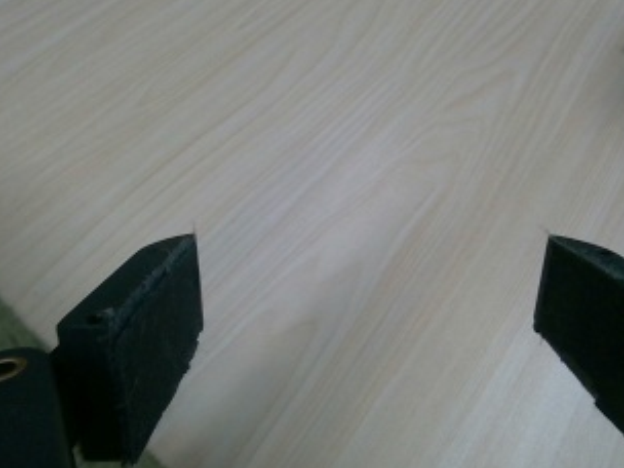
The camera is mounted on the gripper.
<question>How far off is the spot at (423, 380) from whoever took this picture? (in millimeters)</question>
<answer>Roughly 221 mm.</answer>
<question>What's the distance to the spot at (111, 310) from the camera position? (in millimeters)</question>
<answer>Roughly 67 mm.</answer>
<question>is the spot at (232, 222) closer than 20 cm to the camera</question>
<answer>No.</answer>
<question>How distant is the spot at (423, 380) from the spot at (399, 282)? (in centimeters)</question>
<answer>Roughly 5.3 cm.</answer>
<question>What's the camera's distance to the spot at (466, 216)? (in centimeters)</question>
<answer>Roughly 26.5 cm.</answer>
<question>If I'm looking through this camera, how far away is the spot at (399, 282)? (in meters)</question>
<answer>Roughly 0.245 m.</answer>
